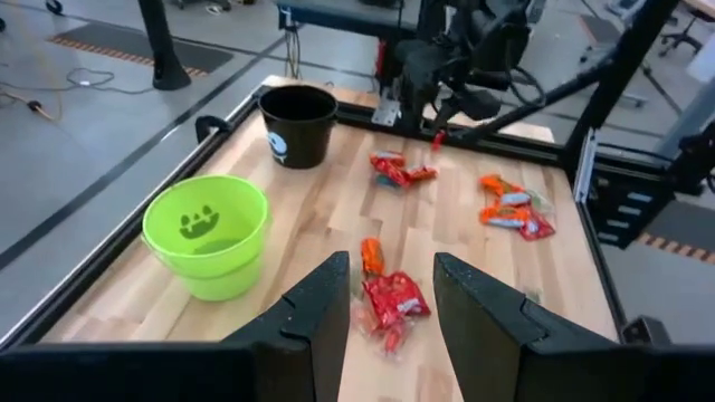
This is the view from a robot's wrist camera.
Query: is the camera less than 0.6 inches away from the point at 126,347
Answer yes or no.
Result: No.
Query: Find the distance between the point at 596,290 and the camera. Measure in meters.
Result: Roughly 0.558 meters from the viewpoint.
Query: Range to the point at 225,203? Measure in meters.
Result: That's 0.525 meters.
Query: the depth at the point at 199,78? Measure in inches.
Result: 108.0 inches or so.
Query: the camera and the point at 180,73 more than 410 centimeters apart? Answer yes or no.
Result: No.
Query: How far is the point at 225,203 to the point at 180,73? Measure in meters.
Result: It's about 2.537 meters.
